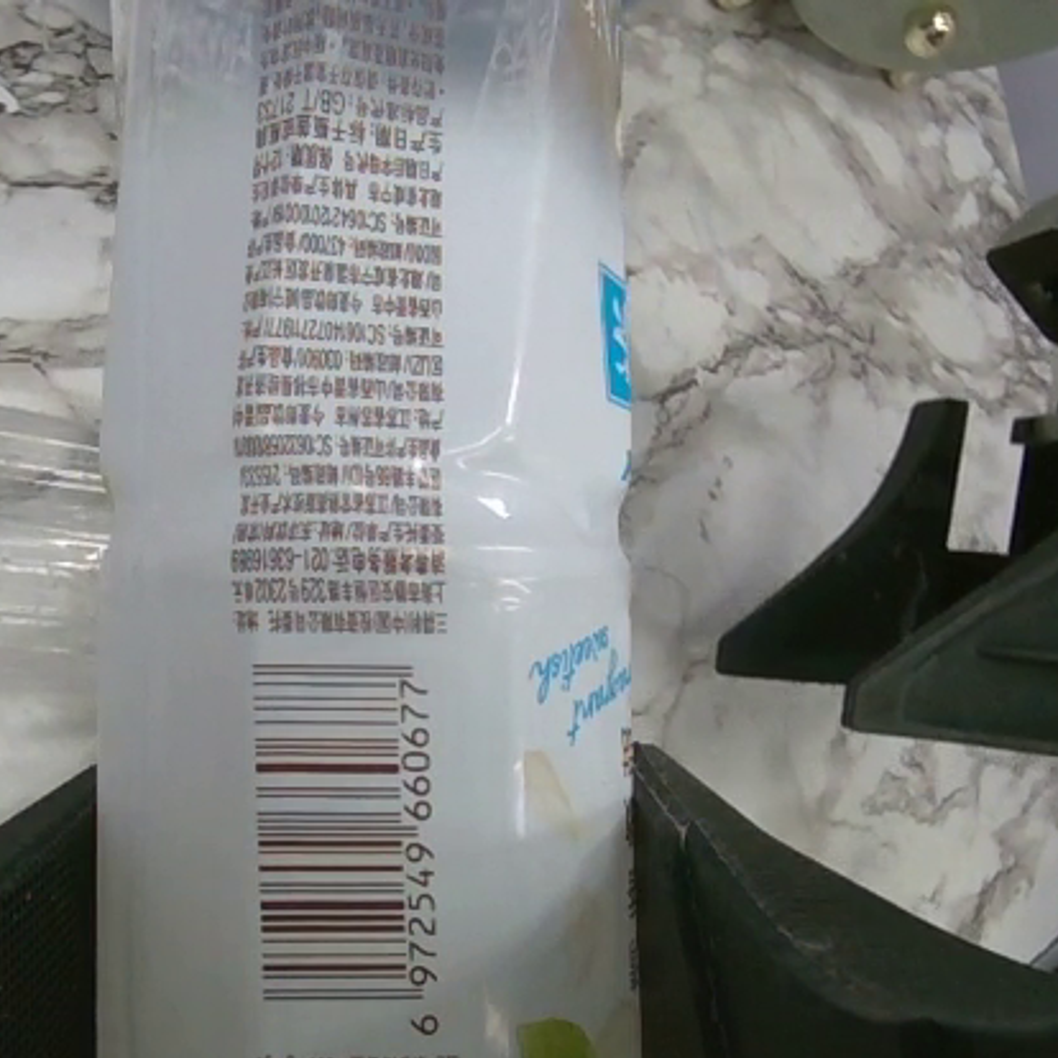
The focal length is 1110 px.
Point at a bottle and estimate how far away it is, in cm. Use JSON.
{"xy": [369, 957], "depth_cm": 10.1}
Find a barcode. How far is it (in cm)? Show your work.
Pixel: (333, 829)
Edge pixels: (338, 665), (338, 1000)
Apparent size = 1000 - 665 = 335 px
Actual size ~ 3.0 cm
Depth = focal length * actual size / apparent size = 1110 * 3.0 / 335 = 9.9 cm
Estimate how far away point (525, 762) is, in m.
0.11
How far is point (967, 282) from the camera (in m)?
0.62
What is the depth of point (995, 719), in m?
0.27
